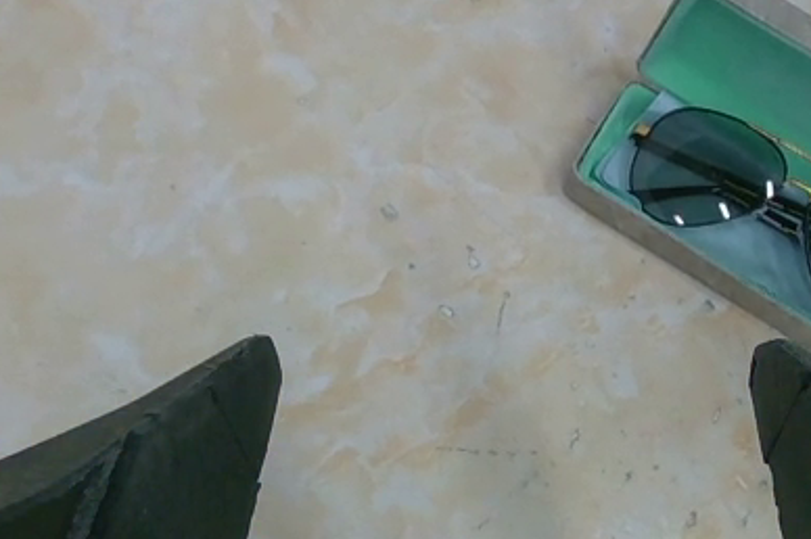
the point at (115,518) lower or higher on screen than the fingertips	lower
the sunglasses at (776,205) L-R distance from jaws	right by 112 millimetres
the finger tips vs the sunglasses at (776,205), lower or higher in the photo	lower
